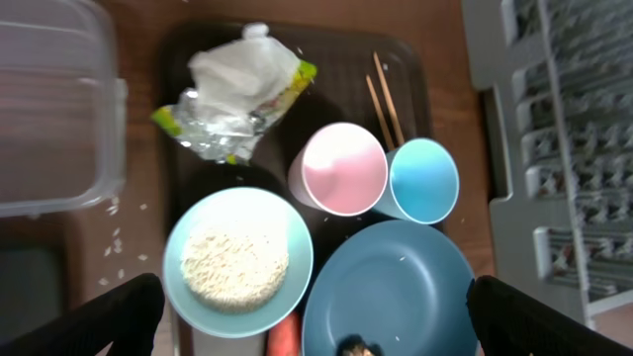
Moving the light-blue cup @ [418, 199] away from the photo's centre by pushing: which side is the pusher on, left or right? Left
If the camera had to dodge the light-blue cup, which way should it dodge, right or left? Left
